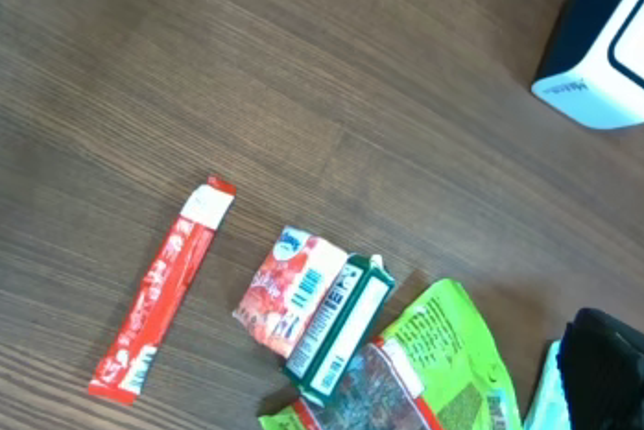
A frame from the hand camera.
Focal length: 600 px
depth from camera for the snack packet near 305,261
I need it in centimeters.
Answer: Roughly 37.2 cm from the viewpoint.
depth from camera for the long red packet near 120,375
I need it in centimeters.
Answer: Roughly 37.3 cm from the viewpoint.
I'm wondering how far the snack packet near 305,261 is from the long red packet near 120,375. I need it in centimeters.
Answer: Around 13.6 cm.
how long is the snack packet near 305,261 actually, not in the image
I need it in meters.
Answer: close to 0.072 m
